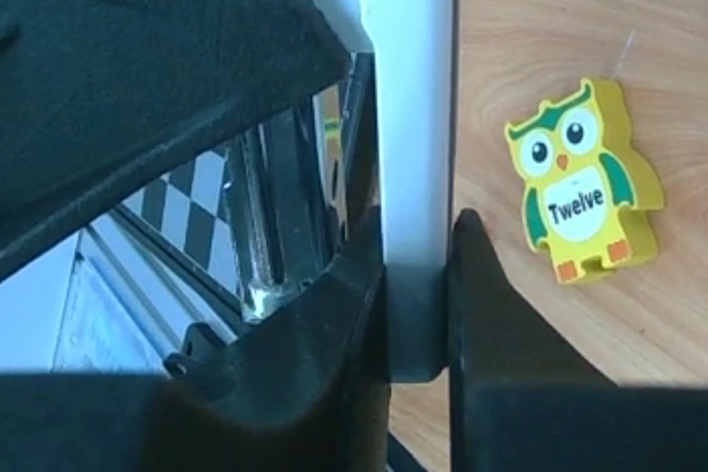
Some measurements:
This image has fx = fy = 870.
Grasp planning: width of the yellow owl block at (592, 182), in centimetres? Tell me briefly.
=> That'd be about 5.1 centimetres.
i need the depth for the yellow owl block at (592, 182)
Report lengths in centimetres. Tell me briefly.
=> Around 32.1 centimetres.
